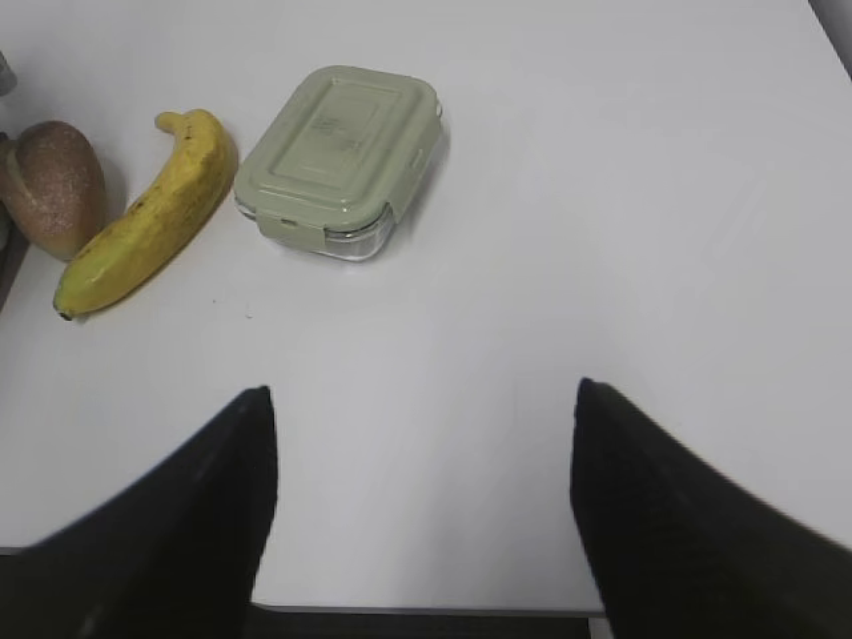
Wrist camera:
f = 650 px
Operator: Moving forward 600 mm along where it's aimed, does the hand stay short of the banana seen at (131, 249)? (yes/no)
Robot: No.
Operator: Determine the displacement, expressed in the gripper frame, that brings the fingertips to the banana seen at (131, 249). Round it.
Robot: Move the gripper 17 cm left, 6 cm down and 27 cm forward.
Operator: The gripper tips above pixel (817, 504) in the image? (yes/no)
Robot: Yes.
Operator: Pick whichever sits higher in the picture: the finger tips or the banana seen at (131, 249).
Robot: In the picture, the banana seen at (131, 249) appears higher than the finger tips.
